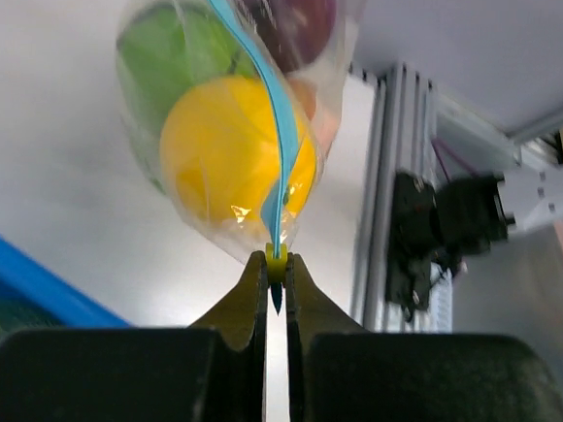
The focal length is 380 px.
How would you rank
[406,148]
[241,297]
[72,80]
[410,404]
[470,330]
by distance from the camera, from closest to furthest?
[410,404] < [241,297] < [72,80] < [470,330] < [406,148]

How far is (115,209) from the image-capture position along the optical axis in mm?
377

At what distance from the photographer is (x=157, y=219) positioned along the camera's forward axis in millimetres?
393

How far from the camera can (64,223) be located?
0.353 metres

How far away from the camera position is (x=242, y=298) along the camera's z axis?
0.097 meters

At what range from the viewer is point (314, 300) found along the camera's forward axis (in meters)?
0.096

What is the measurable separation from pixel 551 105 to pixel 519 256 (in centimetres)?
28.0

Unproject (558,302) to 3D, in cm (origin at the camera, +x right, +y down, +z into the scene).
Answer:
(48.7, 16.0, 65.0)

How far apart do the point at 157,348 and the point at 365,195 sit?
51.7 cm

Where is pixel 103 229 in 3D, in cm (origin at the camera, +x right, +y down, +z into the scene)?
(-17.3, 1.8, 36.7)

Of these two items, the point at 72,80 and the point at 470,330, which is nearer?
the point at 72,80

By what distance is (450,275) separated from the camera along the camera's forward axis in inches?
21.77

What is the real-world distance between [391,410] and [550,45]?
722 millimetres

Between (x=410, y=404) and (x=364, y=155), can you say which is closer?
(x=410, y=404)

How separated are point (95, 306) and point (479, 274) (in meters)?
0.550

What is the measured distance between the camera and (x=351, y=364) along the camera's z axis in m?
0.035

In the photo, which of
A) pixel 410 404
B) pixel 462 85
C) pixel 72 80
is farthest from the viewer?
pixel 462 85

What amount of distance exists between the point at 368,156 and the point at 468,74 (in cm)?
25.6

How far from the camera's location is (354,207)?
51.5 cm

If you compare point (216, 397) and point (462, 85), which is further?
point (462, 85)

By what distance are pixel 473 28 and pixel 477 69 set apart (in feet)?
0.277

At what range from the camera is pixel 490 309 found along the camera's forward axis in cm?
57.0

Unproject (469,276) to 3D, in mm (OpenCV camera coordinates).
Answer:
(287, 101, 571)
